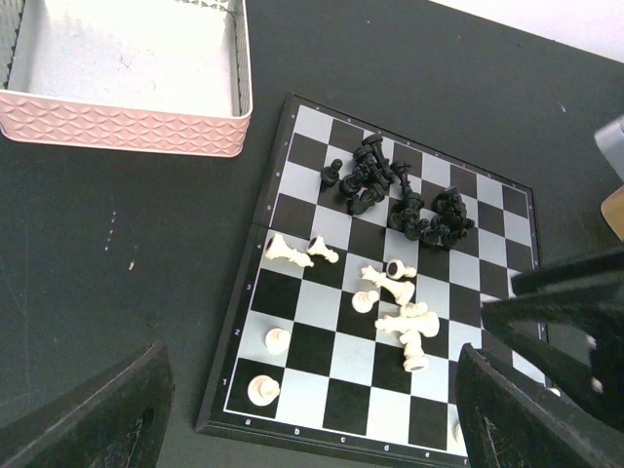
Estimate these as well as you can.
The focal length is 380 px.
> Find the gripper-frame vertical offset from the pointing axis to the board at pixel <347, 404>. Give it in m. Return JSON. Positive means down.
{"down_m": 0.14}
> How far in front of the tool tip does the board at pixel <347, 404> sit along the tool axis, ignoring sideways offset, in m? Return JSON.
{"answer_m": 0.11}
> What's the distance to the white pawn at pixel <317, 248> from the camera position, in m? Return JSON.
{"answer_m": 0.28}
